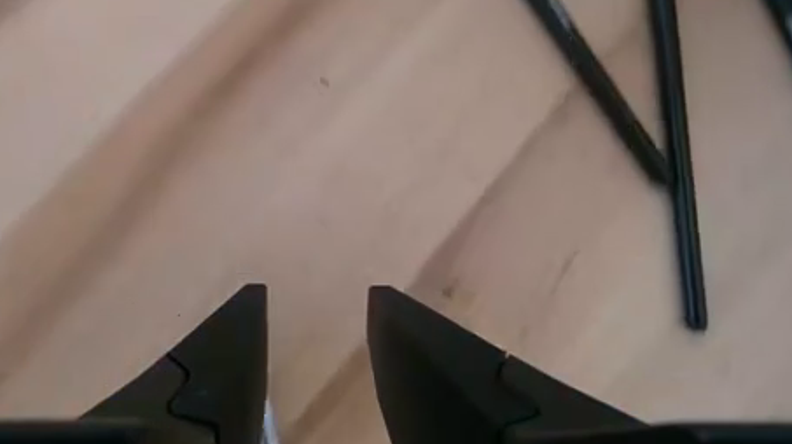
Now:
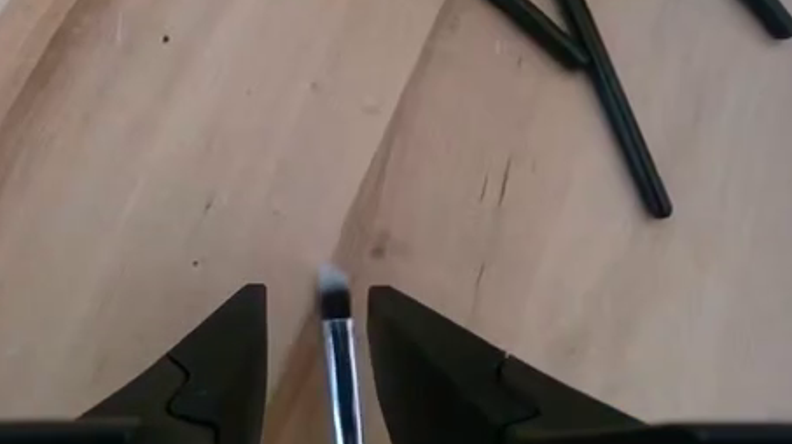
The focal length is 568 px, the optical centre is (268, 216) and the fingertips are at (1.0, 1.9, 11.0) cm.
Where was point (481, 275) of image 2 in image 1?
[525, 335]
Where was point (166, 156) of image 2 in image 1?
[300, 177]
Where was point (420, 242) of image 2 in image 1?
[484, 294]
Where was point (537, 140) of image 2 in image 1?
[609, 237]
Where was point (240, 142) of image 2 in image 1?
[359, 180]
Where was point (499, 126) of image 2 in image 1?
[577, 217]
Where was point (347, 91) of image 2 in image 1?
[457, 157]
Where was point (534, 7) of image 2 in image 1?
[637, 123]
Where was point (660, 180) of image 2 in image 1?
[703, 296]
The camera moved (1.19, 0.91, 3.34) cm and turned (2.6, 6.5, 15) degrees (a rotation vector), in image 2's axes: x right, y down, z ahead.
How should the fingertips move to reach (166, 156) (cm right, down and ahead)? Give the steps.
Match in image 1: (300, 177)
Lens distortion: small
Without the rotation = (300, 177) rotated by (-2.6, -6.5, -15) degrees = (228, 204)
Parallax in x = 228 - 166 = 62 px
Pixels from centre = 228 - 268 = -40 px
Depth = (focal length * move right - pixels from centre * move ahead) / parallax = (568 * 1.19 - (-40) * 3.34) / 62 = (675.92 - (-133.6)) / 62 = 809.52 / 62 = 13.1 cm
Right of the camera = (x - centre x) * depth / focal length = (166 - 268) * 13.1 / 568 = -2.4 cm
Down from the camera = (y - centre y) * depth / focal length = (156 - 216) * 13.1 / 568 = -1.4 cm
Offset = (right, down, depth) - fingertips = (-2.4, -1.4, 13.1) - (1.0, 1.9, 11.0) = (-3.4, -3.3, 2.1) cm
Would the fingertips close on that exact spot? no
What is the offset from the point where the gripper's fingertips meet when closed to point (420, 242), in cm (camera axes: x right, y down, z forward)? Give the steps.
Match in image 1: (484, 294)
Lens distortion: small
Without the rotation = (484, 294) rotated by (-2.6, -6.5, -15) degrees = (430, 268)
Parallax in y = 268 - 242 = 26 px
Pixels from centre = 268 - 216 = 52 px
Depth = (focal length * move down - pixels from centre * move ahead) / parallax = (568 * 0.91 - 52 * 3.34) / 26 = (516.88 - 173.68) / 26 = 343.2 / 26 = 13.2 cm
Right of the camera = (x - centre x) * depth / focal length = (420 - 268) * 13.2 / 568 = 3.5 cm
Down from the camera = (y - centre y) * depth / focal length = (242 - 216) * 13.2 / 568 = 0.6 cm
Offset = (right, down, depth) - fingertips = (3.5, 0.6, 13.2) - (1.0, 1.9, 11.0) = (2.5, -1.3, 2.2) cm
Would the fingertips close on that exact spot? no
